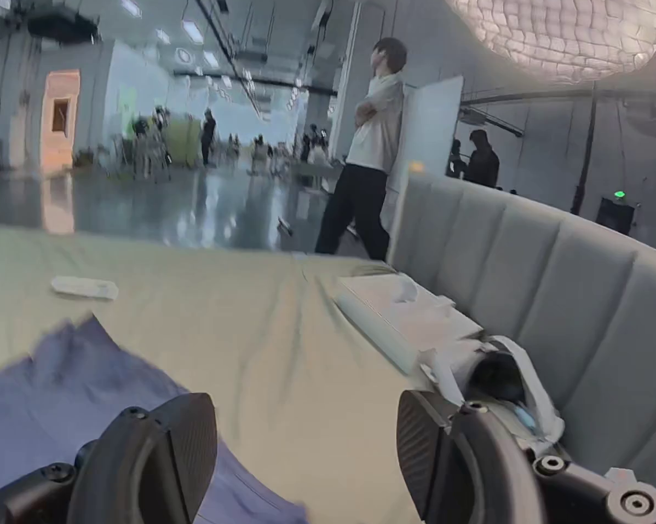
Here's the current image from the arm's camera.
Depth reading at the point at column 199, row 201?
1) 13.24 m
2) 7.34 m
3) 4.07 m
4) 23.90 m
3
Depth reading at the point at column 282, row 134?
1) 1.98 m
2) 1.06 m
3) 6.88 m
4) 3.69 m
3
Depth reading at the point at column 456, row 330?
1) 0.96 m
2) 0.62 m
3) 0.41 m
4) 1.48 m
2
